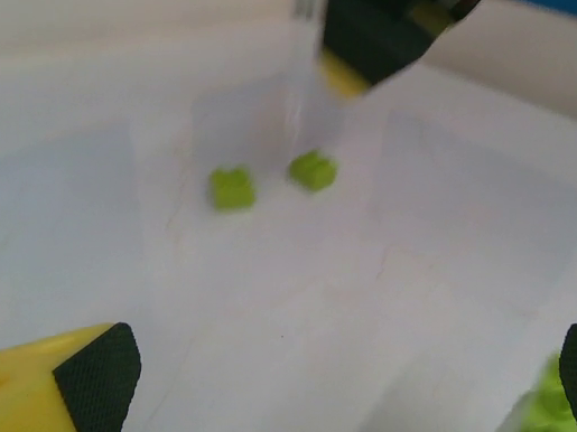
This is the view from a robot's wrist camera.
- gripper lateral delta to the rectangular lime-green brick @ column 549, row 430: Right: 6.1 centimeters
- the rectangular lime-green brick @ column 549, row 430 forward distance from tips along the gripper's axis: 1.8 centimeters
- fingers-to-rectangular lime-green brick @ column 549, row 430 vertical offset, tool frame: Down: 5.3 centimeters
